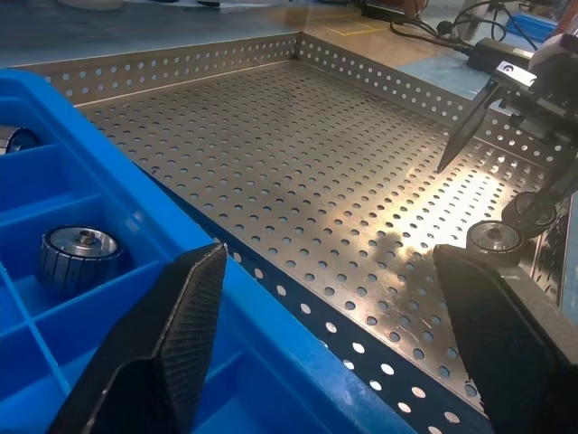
> Depth difference? the spot at x=452, y=110 vs. the spot at x=310, y=146. No need to be exact. Answer in a sentence.
Depth-wise, the spot at x=452, y=110 exceeds the spot at x=310, y=146 by 111 millimeters.
> Depth difference? the spot at x=506, y=49 vs. the spot at x=243, y=63. No need to be exact. Answer in a sentence.
Depth-wise, the spot at x=506, y=49 exceeds the spot at x=243, y=63 by 233 millimeters.
> Depth difference? the spot at x=320, y=207 vs. the spot at x=147, y=241. No need to be exact. Answer in a sentence.
Depth-wise, the spot at x=320, y=207 exceeds the spot at x=147, y=241 by 115 millimeters.
> How far are the spot at x=320, y=207 and the spot at x=506, y=49 from each other? No need to be exact. Answer in a sentence.
Between the spot at x=320, y=207 and the spot at x=506, y=49, the distance is 690 millimeters.
> Find the real distance, not the image one, between the spot at x=100, y=113 and the spot at x=147, y=241. No need to be exact. Answer in a sentence.
The spot at x=100, y=113 and the spot at x=147, y=241 sit about 217 millimeters from each other.
> distance camera the spot at x=100, y=113
No need to be exact. Answer in a sentence.
Looking through the camera, the spot at x=100, y=113 is about 318 millimeters away.
> I want to know how far the spot at x=452, y=110 is from the spot at x=243, y=63. No need to be exact. Answer in a sentence.
distance from the spot at x=452, y=110 to the spot at x=243, y=63 is roughly 287 millimeters
